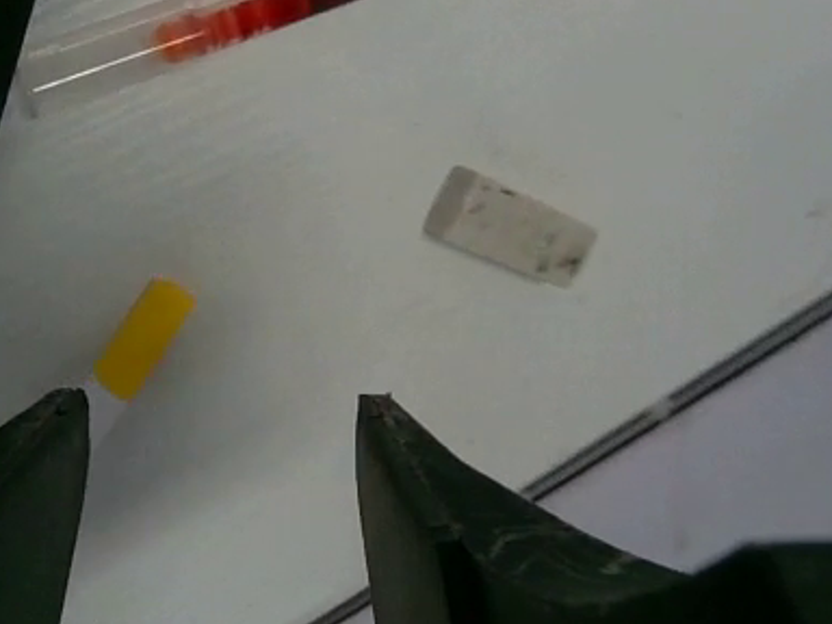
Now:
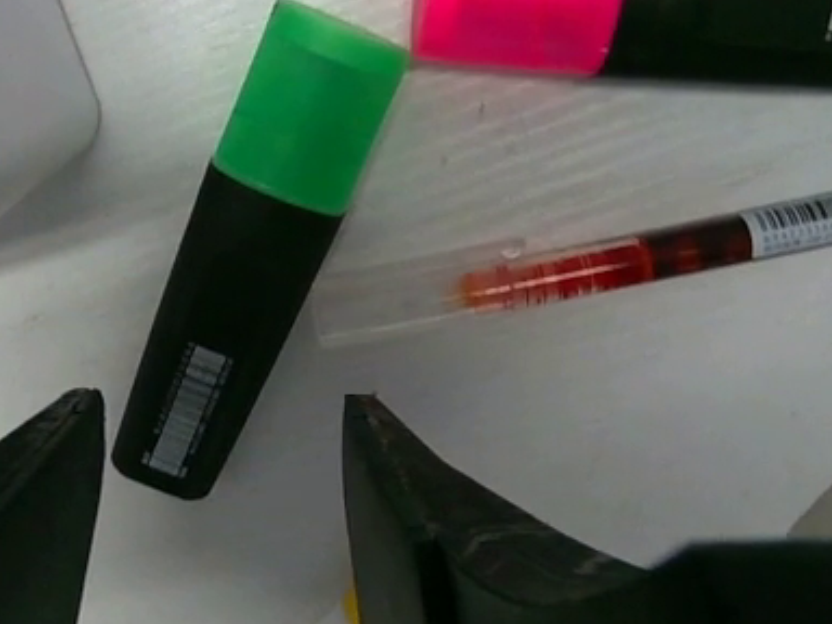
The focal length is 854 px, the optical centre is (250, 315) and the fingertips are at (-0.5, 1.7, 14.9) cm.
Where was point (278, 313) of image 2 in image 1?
out of view
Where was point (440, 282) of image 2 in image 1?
[140, 36]
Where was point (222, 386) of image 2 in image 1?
out of view
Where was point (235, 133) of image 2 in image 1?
out of view
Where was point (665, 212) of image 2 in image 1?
out of view
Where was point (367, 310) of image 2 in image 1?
[77, 71]
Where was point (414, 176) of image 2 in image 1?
out of view
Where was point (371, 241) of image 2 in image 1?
[68, 4]
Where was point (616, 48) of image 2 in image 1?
out of view
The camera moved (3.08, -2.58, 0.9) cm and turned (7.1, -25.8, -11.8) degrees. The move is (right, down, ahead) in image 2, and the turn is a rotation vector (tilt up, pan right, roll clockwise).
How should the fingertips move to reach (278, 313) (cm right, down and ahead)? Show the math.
In image 1: out of view, so can't triangulate
Depth by eye ≈ 16.7 cm
Right of the camera = (x − centre x) × depth ÷ focal length = (278 − 250) × 16.7 ÷ 854 = 0.5 cm
Down from the camera = (y − centre y) × depth ÷ focal length = (313 − 315) × 16.7 ÷ 854 = 0.0 cm
Offset = (right, down, depth) − fingertips = (0.5, 0.0, 16.7) − (-0.5, 1.7, 14.9) = (1.0, -1.7, 1.8) cm
Between the fingers? no
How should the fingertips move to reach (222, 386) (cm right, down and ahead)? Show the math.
In image 1: out of view, so can't triangulate
Depth by eye ≈ 17.4 cm
Right of the camera = (x − centre x) × depth ÷ focal length = (222 − 250) × 17.4 ÷ 854 = -0.6 cm
Down from the camera = (y − centre y) × depth ÷ focal length = (386 − 315) × 17.4 ÷ 854 = 1.4 cm
Offset = (right, down, depth) − fingertips = (-0.6, 1.4, 17.4) − (-0.5, 1.7, 14.9) = (-0.1, -0.3, 2.5) cm
Between the fingers? no
